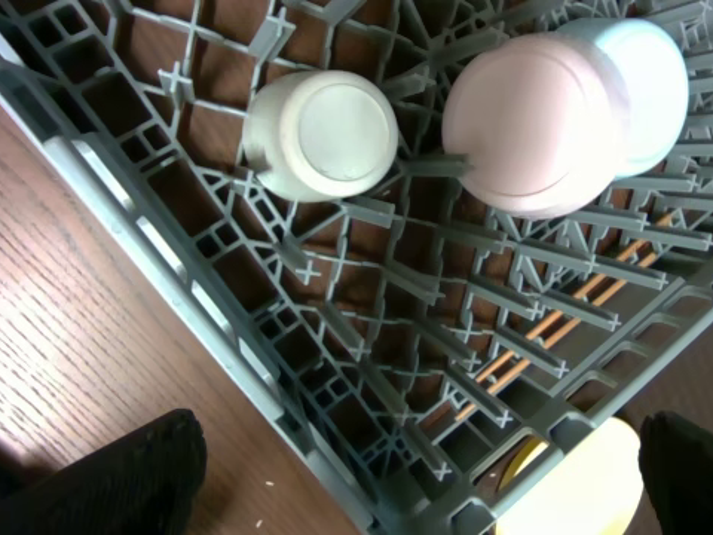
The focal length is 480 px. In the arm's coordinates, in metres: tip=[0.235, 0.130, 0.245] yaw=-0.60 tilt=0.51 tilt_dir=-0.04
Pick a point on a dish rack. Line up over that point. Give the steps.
Dish rack: at (432, 329)
Spot straight below the gripper: (252, 252)
Gap right in the picture ≈ 0.126 m
Gap up in the picture ≈ -0.063 m
Picture right, in the arm's axes = (cos(yaw), sin(yaw)) = (cos(-0.60), sin(-0.60)) = (0.825, -0.565)
Picture up, in the arm's axes = (-sin(yaw), cos(yaw)) = (0.565, 0.825)
Move = gap right · picture right + gap up · picture up = 0.126 · (0.825, -0.565) + (-0.063) · (0.565, 0.825) = (0.068, -0.123) m
Goal = tip + move = (0.235, 0.130) + (0.068, -0.123) = (0.303, 0.007) m
Distance to move = √(0.068² + (-0.123)²) = 0.141 m
Lined up before the move (within 0.02 m)? 0.141 ≥ 0.02, so no
